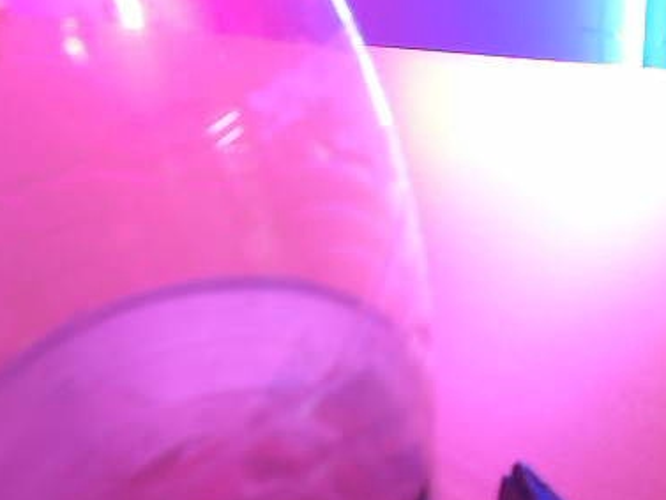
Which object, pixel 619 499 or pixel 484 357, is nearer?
pixel 619 499

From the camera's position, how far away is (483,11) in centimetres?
181.0

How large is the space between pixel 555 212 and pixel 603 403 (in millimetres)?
128

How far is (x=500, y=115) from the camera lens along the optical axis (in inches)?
19.34

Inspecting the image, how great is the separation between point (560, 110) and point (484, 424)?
0.266m

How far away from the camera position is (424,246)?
37.5 centimetres

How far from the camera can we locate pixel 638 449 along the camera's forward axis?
261mm

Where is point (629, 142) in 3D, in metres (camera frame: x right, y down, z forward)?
(0.159, -0.058, 0.439)

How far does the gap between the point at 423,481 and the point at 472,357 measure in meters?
0.061

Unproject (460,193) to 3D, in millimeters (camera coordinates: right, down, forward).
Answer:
(65, -29, 414)

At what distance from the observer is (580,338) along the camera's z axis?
308 mm

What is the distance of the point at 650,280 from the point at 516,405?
92mm

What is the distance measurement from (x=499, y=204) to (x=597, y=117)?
0.114m

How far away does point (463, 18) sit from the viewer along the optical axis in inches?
72.51

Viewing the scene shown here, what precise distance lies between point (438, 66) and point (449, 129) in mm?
115

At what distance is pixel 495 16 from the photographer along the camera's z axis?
70.73 inches

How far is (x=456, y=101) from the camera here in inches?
20.44

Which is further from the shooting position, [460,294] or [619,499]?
[460,294]

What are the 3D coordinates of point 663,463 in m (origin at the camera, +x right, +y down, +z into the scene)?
(0.098, 0.063, 0.255)

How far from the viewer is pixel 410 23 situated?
1.920 metres
